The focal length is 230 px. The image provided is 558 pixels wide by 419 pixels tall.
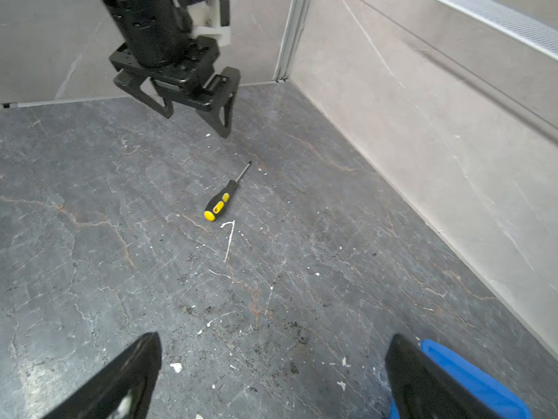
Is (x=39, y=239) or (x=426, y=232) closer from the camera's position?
(x=39, y=239)

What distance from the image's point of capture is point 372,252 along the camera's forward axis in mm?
414

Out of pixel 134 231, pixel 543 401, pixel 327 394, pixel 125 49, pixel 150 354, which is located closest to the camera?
pixel 150 354

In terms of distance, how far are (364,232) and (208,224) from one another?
27.8 centimetres

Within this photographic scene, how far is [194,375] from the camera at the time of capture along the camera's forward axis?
0.840ft

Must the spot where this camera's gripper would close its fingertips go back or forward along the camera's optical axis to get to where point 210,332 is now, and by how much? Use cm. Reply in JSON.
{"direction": "forward", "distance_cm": 18.8}

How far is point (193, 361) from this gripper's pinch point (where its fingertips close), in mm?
222

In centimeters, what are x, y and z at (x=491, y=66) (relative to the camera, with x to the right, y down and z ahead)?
(34.1, -21.5, 38.1)

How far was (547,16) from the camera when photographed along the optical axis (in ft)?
1.061

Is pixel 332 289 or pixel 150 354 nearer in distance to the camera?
pixel 150 354

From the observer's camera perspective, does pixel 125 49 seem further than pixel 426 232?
No

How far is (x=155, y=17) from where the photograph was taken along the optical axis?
0.200 meters

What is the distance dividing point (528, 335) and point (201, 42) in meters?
0.641

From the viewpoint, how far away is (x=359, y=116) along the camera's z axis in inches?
23.01

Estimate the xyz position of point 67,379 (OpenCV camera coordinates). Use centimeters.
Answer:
(-20.9, 15.7, 22.8)

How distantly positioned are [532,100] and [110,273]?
0.637 metres

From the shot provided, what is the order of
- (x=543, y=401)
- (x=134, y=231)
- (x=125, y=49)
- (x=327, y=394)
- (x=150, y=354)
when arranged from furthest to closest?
1. (x=543, y=401)
2. (x=134, y=231)
3. (x=327, y=394)
4. (x=125, y=49)
5. (x=150, y=354)

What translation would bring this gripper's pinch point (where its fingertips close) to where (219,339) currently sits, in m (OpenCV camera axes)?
(-0.070, 0.096, 0.187)

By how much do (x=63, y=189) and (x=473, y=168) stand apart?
0.678 meters

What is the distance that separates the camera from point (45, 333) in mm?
242

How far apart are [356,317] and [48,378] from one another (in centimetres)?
35.6

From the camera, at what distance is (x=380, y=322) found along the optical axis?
346mm

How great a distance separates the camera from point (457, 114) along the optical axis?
0.431 metres

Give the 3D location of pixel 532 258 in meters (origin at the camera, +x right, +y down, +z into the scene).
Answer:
(0.432, 0.078, 0.405)

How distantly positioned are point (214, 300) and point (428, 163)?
0.480 m

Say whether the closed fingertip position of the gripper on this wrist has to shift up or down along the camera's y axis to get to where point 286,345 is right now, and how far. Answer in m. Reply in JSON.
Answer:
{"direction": "down", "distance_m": 0.111}

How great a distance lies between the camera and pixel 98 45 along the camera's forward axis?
0.460 metres
